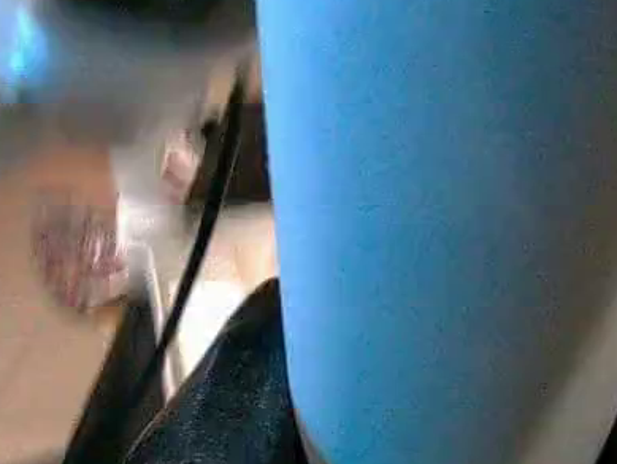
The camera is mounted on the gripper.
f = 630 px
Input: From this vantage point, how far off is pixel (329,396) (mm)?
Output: 68 mm
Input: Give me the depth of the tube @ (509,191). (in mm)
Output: 50 mm
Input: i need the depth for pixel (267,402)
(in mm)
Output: 70 mm
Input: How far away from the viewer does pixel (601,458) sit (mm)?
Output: 70 mm
